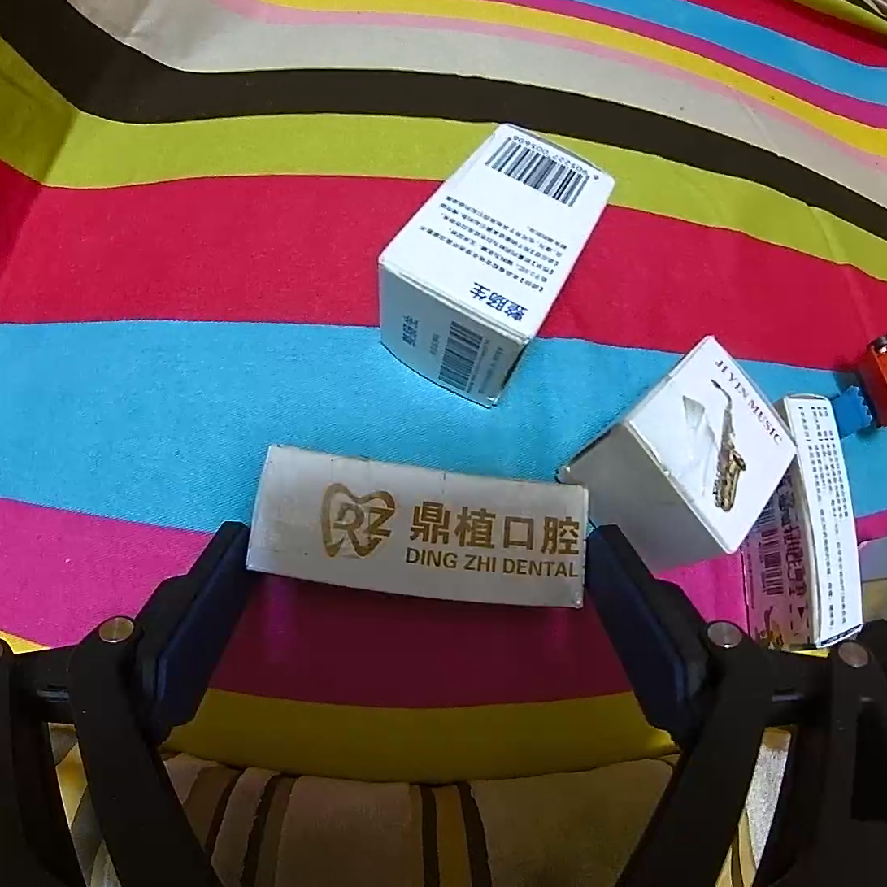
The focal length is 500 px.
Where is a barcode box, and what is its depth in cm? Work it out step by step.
Location: (493, 260)
Opposite edges: (412, 217), (556, 298)
Size in the image = √((556 - 412)² + (298 - 217)²) = 165 px
Actual size ≈ 3.9 cm
Distance = focal length × actual size / size in the image = 500 × 3.9 / 165 = 11.8 cm
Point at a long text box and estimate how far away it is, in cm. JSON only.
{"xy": [822, 522], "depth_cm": 9.9}
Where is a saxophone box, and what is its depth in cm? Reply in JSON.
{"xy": [688, 447], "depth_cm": 9.5}
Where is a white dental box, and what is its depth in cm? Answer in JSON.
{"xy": [419, 530], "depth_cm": 10.7}
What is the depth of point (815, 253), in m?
0.19
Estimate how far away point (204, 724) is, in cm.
9.8
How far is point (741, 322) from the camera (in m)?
0.16
